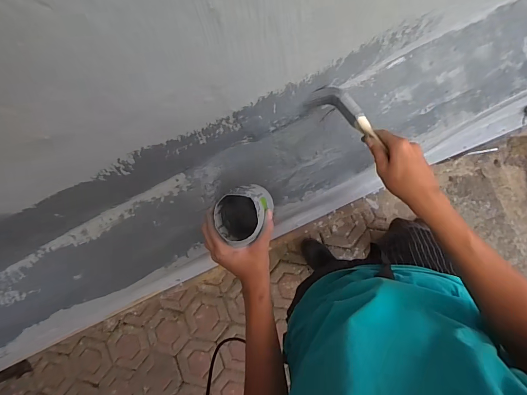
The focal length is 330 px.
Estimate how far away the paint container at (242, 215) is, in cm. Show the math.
Opposite edges: (242, 185), (242, 247)
Actual size ~ 9.5 cm
Size in pixels = 247 - 185 = 62 px
Depth = focal length * actual size / size in pixels = 330 * 9.5 / 62 = 50.6 cm
